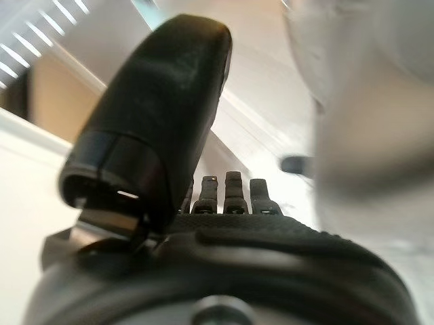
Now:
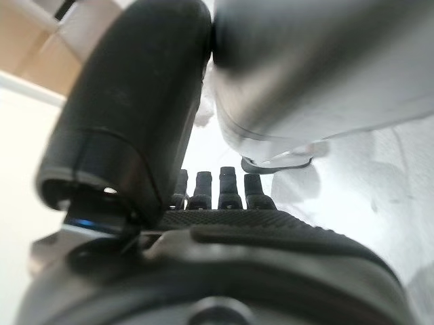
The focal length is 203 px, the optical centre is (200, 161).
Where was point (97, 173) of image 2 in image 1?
on the gripper
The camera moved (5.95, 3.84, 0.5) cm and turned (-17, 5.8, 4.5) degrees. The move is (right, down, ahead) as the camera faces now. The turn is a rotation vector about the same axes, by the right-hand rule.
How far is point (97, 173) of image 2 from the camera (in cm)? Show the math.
Same point in image 1: it moves with the camera, so can't triangulate
Depth ≈ 4.5 cm
